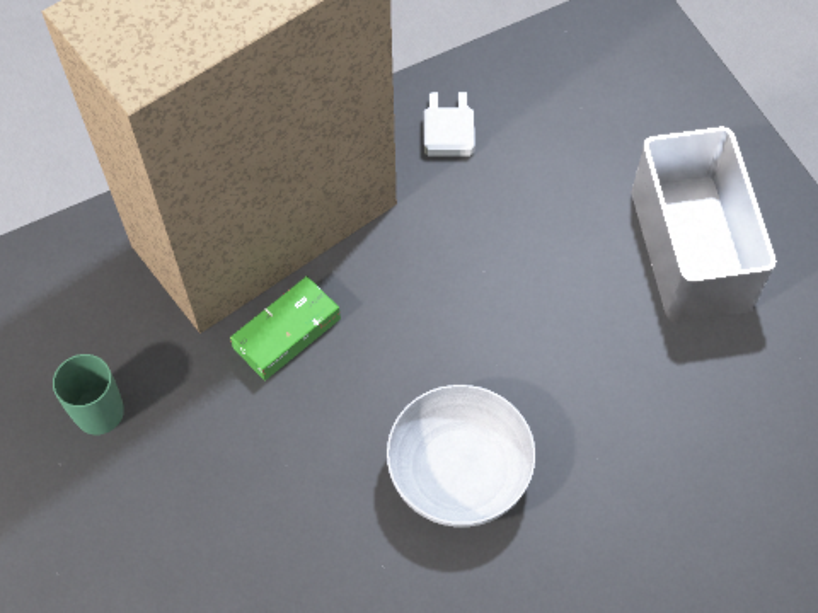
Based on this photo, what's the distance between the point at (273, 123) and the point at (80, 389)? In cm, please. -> 23.9 cm
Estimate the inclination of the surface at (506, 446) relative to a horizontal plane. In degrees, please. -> 33°
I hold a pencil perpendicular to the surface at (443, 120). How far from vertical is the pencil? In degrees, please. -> 0°
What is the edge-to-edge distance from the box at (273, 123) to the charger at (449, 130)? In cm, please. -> 4.3 cm
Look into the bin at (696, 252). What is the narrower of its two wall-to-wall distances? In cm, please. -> 5.8 cm
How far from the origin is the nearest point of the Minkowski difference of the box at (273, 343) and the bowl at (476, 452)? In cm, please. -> 9.0 cm
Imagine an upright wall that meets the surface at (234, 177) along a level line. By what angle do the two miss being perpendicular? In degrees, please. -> 90°
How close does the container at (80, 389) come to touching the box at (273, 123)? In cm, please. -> 6.8 cm
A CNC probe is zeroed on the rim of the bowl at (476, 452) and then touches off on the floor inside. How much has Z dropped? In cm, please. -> 2.7 cm
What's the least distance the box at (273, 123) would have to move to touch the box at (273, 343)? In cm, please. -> 1.7 cm
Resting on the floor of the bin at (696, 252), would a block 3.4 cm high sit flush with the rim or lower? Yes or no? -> yes
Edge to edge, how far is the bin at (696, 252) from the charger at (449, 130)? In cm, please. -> 11.9 cm
